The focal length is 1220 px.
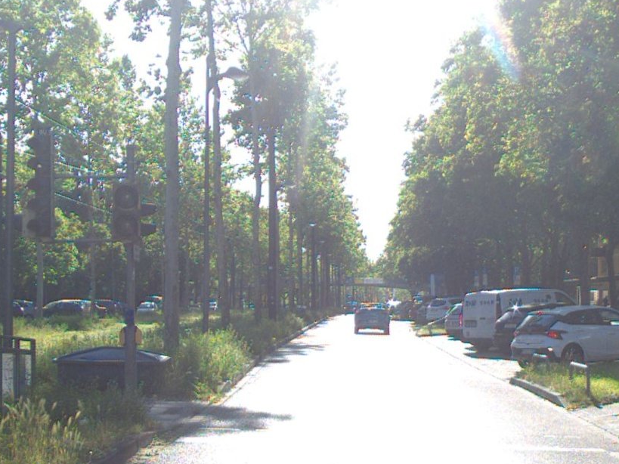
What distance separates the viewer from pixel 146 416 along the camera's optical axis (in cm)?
1422

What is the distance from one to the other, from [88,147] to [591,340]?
47.6 metres

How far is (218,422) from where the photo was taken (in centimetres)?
1547

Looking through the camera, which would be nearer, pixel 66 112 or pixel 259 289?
pixel 259 289

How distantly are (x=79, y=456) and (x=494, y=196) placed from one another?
5801cm

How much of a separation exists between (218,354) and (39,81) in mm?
39155

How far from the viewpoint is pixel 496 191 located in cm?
6633

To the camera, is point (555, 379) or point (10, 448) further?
point (555, 379)

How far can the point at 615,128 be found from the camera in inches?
1571

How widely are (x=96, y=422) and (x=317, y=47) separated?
59.0m

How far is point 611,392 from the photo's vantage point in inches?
752

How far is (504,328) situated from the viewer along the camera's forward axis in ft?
116

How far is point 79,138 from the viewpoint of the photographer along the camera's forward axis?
68.6m

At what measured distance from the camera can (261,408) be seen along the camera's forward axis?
17.4 meters

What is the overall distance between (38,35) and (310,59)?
58.5 feet

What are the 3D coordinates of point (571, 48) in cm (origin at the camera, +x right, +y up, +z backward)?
(747, 498, -3471)

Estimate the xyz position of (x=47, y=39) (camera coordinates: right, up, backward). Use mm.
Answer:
(-11803, 8263, -56691)

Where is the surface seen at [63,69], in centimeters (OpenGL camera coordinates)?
(-1107, 696, -5650)

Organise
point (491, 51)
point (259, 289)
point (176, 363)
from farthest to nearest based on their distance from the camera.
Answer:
point (491, 51) → point (259, 289) → point (176, 363)

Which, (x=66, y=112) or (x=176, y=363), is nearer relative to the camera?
(x=176, y=363)

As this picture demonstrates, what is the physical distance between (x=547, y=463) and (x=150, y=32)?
81.9ft

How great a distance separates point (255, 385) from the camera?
22.1 meters

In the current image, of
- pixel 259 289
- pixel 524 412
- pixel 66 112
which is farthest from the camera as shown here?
pixel 66 112
